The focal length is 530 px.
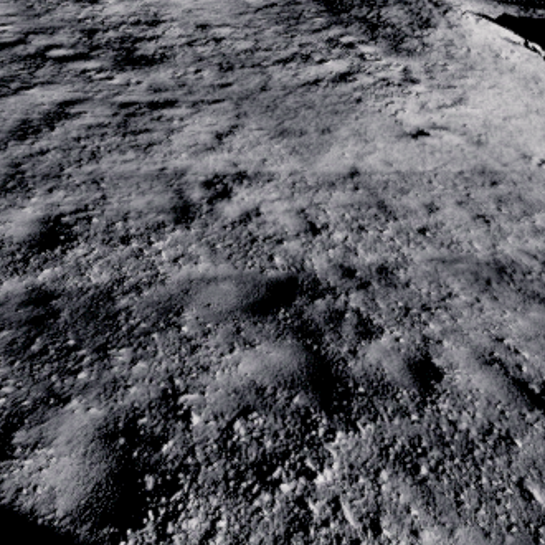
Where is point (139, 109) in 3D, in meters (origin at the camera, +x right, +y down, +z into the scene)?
(-3.31, -4.04, 12.54)

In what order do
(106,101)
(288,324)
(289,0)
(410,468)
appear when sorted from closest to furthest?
(410,468) → (288,324) → (106,101) → (289,0)

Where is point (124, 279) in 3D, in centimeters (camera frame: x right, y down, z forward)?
(-180, 7, 635)

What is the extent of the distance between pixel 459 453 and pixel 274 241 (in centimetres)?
419

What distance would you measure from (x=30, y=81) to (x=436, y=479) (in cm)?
1317

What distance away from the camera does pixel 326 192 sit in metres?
10.4

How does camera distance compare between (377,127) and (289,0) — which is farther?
(289,0)

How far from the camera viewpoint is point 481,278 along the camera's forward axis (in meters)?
8.41

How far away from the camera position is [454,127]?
53.8 ft

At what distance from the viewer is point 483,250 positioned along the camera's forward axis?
31.3 ft

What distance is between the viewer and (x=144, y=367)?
188 inches

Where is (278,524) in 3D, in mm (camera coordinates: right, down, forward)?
(24, 1600, 3632)

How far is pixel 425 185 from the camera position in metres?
11.9

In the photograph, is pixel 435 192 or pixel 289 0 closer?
pixel 435 192

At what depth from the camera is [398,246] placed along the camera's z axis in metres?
8.91

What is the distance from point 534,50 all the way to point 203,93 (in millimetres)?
21542

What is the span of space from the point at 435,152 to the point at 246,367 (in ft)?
35.7

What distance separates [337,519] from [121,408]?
70.0 inches

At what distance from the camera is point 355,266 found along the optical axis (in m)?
7.96

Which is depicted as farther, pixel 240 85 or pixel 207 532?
pixel 240 85

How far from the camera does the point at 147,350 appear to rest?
503 cm

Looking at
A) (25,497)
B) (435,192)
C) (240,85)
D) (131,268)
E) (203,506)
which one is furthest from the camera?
(240,85)

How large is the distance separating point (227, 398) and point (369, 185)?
7.57m
